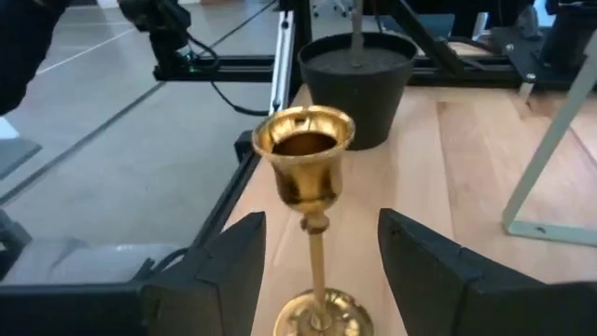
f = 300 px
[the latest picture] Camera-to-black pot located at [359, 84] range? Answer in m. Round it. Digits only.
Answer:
0.27
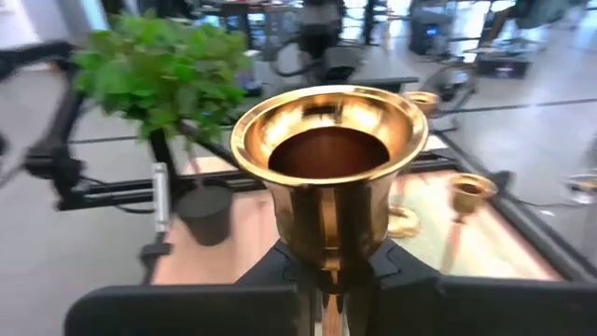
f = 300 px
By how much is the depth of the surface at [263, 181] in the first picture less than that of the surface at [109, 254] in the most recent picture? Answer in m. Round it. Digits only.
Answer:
1.33
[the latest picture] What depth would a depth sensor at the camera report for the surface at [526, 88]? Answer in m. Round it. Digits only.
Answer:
3.49
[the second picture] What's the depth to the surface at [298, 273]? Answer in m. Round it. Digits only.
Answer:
0.06
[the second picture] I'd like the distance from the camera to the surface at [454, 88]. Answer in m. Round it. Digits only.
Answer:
2.59
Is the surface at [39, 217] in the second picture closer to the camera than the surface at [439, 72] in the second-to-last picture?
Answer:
No.
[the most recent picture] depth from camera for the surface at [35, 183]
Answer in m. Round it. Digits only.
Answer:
2.24
